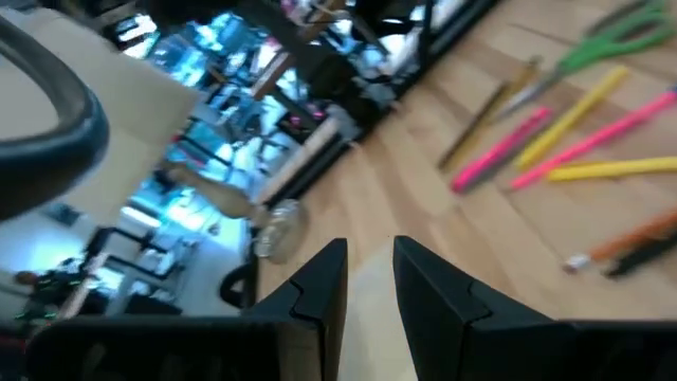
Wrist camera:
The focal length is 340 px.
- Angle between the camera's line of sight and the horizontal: 30°
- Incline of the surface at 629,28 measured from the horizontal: 3°
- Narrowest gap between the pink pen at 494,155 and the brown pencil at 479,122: 2.9 cm
